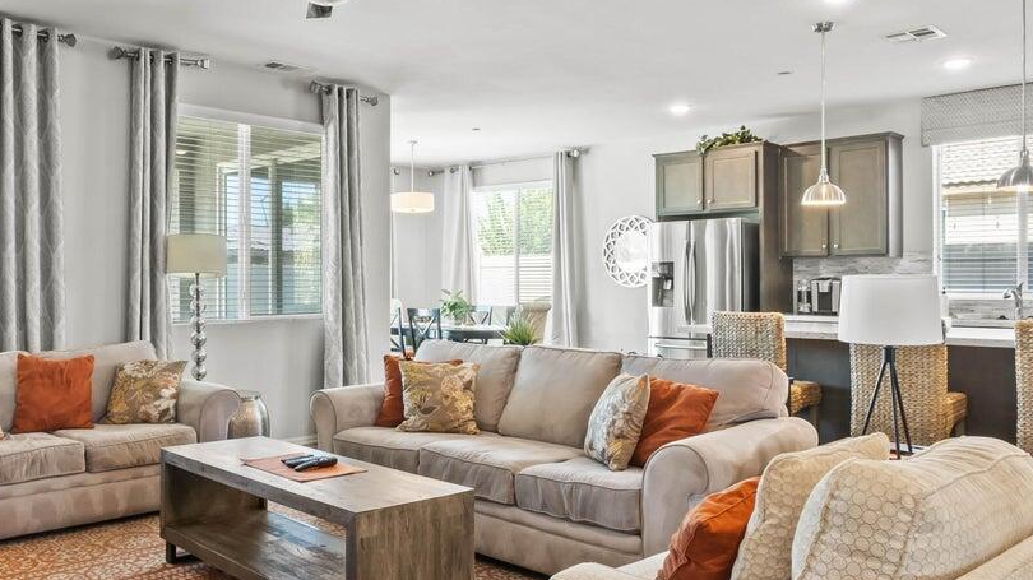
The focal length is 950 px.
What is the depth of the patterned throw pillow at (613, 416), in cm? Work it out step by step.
Edges: (642, 375), (611, 470)
True span ≈ 41.2 cm
Span in the image = √((642 - 611)² + (470 - 375)²) = 100 px
Distance from the camera = focal length · true span / span in the image = 950 · 41.2 / 100 = 391.4 cm
